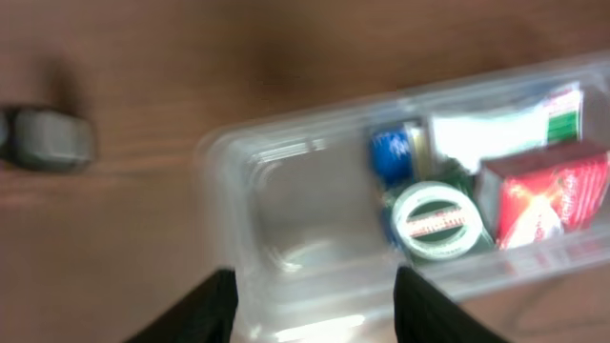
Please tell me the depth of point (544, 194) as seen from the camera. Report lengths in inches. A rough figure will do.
9
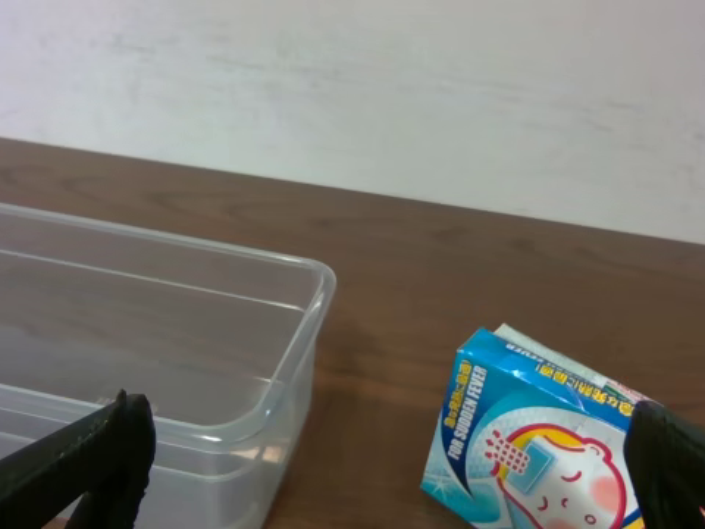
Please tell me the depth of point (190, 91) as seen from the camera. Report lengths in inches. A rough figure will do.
23
